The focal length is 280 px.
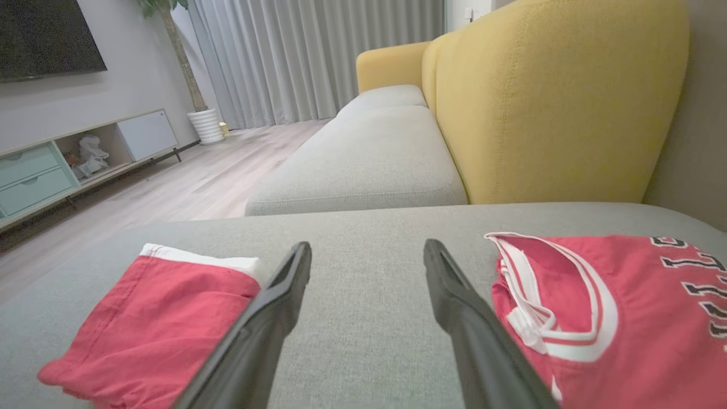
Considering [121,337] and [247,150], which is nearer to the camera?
[121,337]

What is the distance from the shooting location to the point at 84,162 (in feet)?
6.764

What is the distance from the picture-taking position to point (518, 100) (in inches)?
18.40

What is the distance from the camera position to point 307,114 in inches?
150.57

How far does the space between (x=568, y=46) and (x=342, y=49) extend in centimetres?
356.7

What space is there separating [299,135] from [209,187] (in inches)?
55.09

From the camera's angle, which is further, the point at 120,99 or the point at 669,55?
the point at 120,99

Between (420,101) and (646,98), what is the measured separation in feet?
4.674

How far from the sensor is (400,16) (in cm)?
314.2

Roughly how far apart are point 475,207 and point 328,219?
0.245m

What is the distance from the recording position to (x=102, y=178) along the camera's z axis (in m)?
2.027

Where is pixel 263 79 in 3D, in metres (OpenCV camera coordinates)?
(-1.327, -1.946, 3.656)

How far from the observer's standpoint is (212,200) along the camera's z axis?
1.702 meters

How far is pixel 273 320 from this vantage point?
7.5 centimetres

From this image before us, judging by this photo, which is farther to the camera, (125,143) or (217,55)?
(217,55)

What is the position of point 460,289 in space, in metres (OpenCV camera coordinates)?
(0.029, 0.019, 0.085)

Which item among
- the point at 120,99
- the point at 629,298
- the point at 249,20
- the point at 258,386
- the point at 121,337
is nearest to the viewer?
the point at 258,386

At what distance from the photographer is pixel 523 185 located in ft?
1.749

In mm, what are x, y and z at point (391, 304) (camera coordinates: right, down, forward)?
(28, 78, 283)

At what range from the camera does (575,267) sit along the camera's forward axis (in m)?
0.254

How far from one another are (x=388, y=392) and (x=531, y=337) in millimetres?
121

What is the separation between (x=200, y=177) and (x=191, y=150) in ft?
4.318

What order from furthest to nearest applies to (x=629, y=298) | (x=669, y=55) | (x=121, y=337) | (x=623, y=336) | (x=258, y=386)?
(x=669, y=55)
(x=121, y=337)
(x=629, y=298)
(x=623, y=336)
(x=258, y=386)
